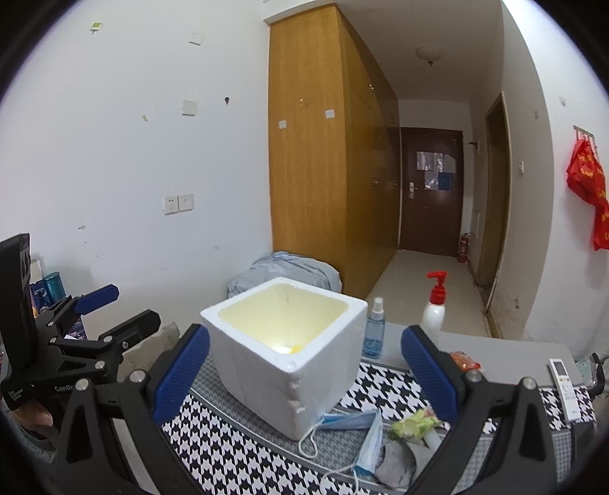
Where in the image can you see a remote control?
(567,388)

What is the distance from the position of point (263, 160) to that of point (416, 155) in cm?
275.3

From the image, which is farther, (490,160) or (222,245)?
(490,160)

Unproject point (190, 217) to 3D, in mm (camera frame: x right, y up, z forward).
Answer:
(-606, 218, 1120)

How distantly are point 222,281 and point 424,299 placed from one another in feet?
6.09

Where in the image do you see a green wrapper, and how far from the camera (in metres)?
(415, 425), 0.225 metres

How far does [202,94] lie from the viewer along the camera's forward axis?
3.199ft

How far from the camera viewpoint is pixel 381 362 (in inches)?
16.13

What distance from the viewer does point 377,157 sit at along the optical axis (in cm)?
194.2

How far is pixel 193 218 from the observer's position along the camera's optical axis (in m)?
1.14

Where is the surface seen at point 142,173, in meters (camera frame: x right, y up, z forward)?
(-0.747, 0.393, 0.833)

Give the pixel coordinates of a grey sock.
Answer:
[399, 462]

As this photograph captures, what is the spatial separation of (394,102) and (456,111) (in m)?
1.05

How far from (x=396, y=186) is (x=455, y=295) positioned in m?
1.72

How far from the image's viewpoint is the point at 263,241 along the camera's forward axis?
1.68m

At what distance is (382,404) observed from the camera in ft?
1.02

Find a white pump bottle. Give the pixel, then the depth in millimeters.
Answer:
[433, 308], 328 millimeters

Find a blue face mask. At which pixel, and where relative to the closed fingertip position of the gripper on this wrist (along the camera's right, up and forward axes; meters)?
(361, 426), offset (0.080, -0.205, 0.137)

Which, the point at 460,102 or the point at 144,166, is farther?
the point at 460,102

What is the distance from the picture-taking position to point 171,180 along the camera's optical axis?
0.98 meters

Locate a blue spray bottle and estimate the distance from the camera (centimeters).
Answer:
(375, 331), 41.1 centimeters

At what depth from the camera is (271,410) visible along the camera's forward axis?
0.26 meters

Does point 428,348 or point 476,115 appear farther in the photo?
point 476,115
